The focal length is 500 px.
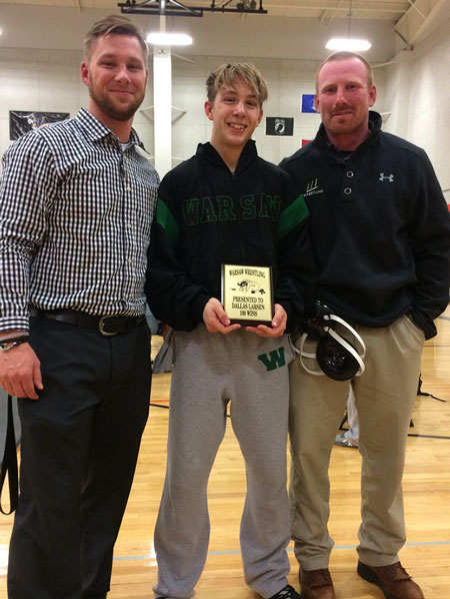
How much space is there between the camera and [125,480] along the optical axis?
5.68 feet

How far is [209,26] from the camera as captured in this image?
1166 centimetres

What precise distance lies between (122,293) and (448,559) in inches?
72.5

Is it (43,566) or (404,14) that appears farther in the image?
(404,14)

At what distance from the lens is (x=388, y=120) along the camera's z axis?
1246cm

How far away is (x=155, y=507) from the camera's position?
266 centimetres

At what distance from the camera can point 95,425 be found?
1.62 metres

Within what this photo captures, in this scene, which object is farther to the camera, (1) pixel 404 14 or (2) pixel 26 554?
(1) pixel 404 14

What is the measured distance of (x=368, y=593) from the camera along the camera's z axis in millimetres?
1974

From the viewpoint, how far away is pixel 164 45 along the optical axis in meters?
10.8

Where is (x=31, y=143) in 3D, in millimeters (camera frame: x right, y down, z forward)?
(-566, -458, 1461)

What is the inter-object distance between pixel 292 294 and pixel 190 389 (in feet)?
1.59

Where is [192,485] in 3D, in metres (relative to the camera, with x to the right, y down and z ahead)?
(-0.11, 0.65, 1.75)

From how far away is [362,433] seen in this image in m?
1.96

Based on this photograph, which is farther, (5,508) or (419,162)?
(5,508)

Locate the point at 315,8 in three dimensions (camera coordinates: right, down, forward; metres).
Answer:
(2.05, -6.60, 11.30)

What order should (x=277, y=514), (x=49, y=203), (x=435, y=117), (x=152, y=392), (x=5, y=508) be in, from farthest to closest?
(x=435, y=117), (x=152, y=392), (x=5, y=508), (x=277, y=514), (x=49, y=203)

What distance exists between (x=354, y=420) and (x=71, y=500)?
2246 mm

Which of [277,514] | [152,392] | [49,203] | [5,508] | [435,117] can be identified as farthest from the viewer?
[435,117]

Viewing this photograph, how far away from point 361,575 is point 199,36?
12.1 meters

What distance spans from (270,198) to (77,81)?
452 inches

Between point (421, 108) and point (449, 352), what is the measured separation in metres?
7.23

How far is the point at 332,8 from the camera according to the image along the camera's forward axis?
36.7ft
